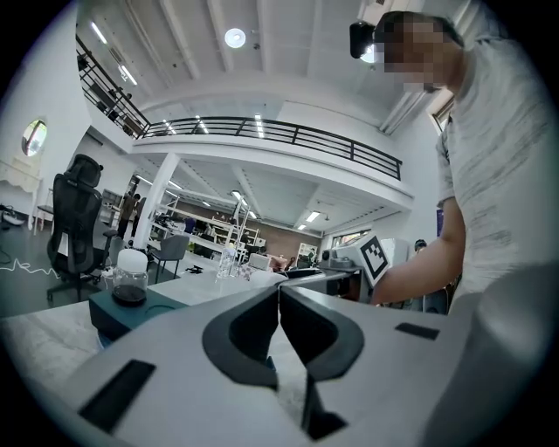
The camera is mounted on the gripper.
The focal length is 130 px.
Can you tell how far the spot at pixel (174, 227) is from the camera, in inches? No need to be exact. Close to 92 inches.
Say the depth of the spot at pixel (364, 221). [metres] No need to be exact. 3.74 metres from the camera.
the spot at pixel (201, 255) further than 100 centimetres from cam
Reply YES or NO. YES.
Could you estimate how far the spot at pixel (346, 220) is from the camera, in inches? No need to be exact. Estimated at 183 inches.
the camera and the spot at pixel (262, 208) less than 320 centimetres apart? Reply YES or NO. NO.
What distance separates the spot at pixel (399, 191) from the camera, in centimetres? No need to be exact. That's 212 centimetres.
